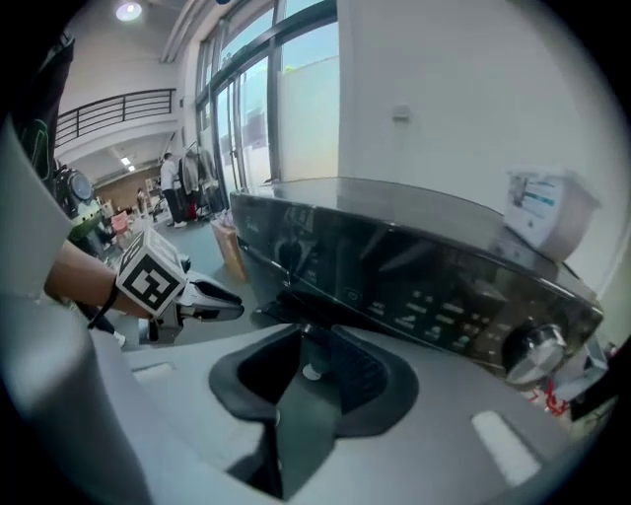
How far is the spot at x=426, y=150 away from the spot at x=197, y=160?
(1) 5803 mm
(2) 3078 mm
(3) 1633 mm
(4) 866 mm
2

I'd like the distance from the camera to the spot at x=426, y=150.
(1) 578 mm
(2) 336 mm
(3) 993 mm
1

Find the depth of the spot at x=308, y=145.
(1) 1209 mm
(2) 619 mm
1

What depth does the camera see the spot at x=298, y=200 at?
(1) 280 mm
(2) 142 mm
2

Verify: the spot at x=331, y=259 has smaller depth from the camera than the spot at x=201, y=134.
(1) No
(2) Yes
2

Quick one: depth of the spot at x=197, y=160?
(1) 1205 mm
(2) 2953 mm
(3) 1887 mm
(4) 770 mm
3

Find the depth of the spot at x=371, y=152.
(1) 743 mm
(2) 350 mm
1

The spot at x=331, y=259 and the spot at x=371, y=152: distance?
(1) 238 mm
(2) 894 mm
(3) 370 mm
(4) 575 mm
2

